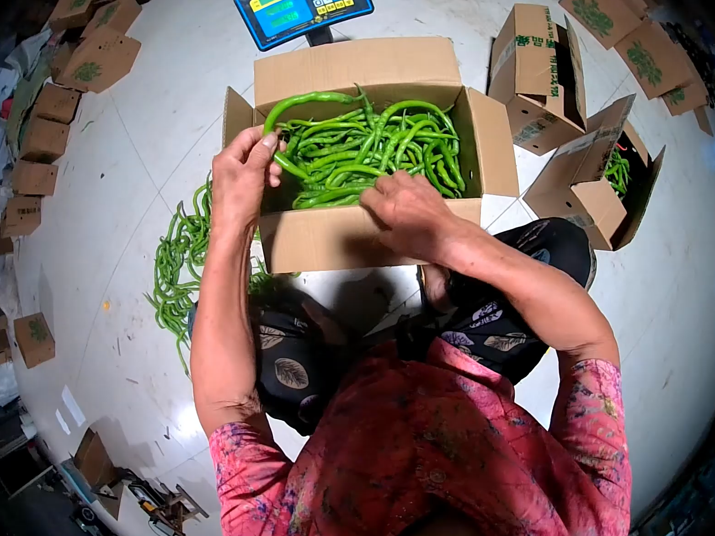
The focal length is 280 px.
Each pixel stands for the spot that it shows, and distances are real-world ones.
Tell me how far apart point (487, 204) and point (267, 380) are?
2.304ft

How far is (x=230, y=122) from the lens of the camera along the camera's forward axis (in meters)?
0.35

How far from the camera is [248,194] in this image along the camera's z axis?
0.26 metres

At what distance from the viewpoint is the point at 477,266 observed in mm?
260

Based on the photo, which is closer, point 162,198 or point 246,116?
point 246,116

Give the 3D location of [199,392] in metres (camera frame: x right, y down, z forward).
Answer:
(-0.189, 0.149, 0.274)

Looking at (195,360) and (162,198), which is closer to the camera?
(195,360)

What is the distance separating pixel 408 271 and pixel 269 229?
16.41 inches

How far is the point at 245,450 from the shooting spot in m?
0.23

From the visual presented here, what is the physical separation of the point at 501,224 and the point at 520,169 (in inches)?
7.09

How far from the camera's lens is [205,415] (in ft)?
0.89

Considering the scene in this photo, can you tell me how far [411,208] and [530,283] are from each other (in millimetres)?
148

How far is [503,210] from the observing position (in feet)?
2.29

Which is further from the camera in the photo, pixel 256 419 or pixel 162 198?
pixel 162 198

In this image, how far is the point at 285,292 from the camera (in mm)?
721

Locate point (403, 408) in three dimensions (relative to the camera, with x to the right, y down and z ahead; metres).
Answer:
(0.058, 0.175, 0.317)

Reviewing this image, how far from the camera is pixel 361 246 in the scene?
16.47 inches

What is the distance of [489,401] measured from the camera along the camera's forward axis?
0.30m

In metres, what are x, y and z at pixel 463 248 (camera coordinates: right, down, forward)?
(0.104, -0.020, 0.264)

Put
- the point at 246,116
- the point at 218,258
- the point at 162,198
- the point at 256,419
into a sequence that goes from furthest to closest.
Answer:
the point at 162,198, the point at 246,116, the point at 256,419, the point at 218,258

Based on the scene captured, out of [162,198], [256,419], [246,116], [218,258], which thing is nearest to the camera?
[218,258]

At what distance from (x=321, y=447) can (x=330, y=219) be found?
1.016 ft

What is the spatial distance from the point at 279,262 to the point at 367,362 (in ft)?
0.73
